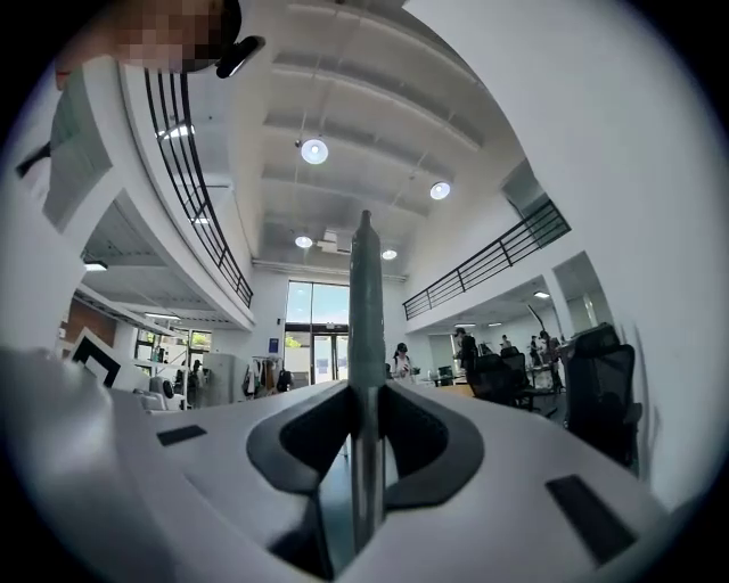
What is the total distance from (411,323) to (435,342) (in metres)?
1.67

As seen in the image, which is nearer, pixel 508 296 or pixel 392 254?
pixel 508 296

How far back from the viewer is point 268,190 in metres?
4.73

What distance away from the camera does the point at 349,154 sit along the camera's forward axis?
163.71 inches

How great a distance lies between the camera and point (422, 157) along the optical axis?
13.553 feet

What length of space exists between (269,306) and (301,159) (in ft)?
16.71

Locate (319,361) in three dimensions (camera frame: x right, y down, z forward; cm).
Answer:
(-177.2, 254.9, 605.8)

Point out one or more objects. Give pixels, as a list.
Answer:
- broom [366, 295]

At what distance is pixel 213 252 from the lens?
3.28 meters

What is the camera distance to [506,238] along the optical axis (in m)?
3.62

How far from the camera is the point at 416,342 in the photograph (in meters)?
7.55

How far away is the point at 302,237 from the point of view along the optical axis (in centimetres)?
530.9

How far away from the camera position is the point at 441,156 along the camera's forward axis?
4276 millimetres

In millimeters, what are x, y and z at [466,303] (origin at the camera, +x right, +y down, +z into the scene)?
(2993, 303, 4752)

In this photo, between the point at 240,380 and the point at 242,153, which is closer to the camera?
the point at 242,153

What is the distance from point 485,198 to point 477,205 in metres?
0.33

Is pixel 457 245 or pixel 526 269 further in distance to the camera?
pixel 457 245

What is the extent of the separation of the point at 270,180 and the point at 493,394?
697.8 cm
